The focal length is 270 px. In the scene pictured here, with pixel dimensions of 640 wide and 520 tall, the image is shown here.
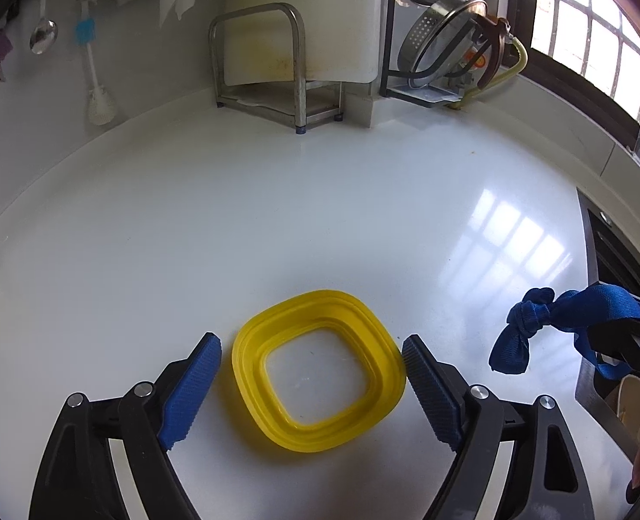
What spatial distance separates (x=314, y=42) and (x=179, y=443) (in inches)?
13.38

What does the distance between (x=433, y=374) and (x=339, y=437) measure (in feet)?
0.169

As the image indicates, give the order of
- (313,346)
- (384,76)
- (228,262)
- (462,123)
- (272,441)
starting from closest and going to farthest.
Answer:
(272,441)
(313,346)
(228,262)
(384,76)
(462,123)

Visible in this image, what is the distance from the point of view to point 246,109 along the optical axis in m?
0.346

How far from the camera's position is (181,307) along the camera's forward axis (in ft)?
0.471

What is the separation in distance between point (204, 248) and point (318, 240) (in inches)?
3.19

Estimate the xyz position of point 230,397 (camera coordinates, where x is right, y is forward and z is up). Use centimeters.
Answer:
(-4.4, 11.2, -6.8)

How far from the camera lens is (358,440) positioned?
10.2 cm

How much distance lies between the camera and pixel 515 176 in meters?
0.279

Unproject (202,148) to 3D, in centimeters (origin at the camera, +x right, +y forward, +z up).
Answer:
(-14.0, 27.6, 13.5)

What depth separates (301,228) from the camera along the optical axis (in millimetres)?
189

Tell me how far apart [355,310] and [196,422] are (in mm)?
100

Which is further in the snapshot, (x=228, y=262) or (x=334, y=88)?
(x=334, y=88)

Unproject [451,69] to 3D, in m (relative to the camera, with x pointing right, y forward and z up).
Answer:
(0.215, 0.307, 0.309)

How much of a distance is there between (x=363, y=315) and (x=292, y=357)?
0.138 ft

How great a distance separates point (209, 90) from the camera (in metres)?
0.363

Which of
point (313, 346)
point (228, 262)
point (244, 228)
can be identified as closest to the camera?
point (313, 346)

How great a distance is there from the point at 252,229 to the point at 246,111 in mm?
270

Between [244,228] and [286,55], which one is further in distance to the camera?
[286,55]

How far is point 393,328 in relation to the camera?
0.141 m

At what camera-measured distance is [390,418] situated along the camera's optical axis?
109 mm

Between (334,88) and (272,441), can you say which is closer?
(272,441)

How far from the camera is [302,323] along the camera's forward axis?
137 mm
